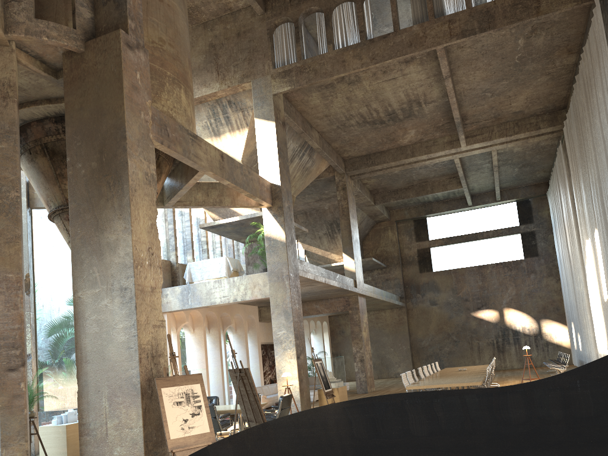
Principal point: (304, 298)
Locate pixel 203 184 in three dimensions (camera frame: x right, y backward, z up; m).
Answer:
(-2.60, -13.48, 2.95)

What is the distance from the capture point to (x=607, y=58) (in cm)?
1110

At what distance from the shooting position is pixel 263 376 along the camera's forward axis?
21064 millimetres

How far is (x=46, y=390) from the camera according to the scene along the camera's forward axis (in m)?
43.7

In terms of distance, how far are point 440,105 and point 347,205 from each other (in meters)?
5.37

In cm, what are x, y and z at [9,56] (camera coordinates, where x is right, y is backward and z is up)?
(-414, -734, 341)

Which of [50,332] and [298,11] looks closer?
[298,11]

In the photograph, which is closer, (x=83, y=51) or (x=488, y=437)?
(x=488, y=437)

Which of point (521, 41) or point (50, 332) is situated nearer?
point (521, 41)

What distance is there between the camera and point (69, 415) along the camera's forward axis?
3838 centimetres

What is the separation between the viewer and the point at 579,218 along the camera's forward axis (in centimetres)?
1726

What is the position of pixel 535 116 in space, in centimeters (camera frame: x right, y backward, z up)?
(823, -1857, 650)

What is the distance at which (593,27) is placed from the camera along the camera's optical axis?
1195 centimetres

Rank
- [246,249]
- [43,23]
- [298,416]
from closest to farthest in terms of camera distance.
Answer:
[298,416] < [43,23] < [246,249]

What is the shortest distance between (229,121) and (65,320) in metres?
42.1

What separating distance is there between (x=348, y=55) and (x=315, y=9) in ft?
5.97

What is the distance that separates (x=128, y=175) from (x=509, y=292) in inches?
950

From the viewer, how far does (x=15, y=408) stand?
6778mm

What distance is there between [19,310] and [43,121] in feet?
14.1

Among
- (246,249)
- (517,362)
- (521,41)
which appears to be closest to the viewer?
(521,41)

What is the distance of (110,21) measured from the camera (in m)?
7.72

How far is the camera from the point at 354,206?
21694 mm

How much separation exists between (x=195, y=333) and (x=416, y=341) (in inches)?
596
